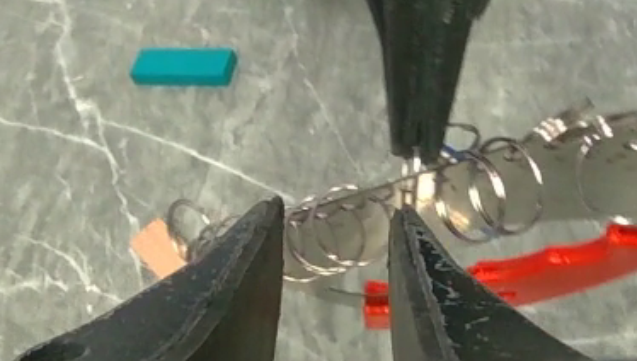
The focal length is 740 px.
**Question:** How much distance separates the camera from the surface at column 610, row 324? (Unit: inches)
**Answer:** approx. 14.7 in

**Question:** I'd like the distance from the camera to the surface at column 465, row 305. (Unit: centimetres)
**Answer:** approx. 9.4 cm

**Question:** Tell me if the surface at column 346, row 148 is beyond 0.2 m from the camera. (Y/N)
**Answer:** Y

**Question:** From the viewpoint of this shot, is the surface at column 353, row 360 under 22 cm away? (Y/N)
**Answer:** N

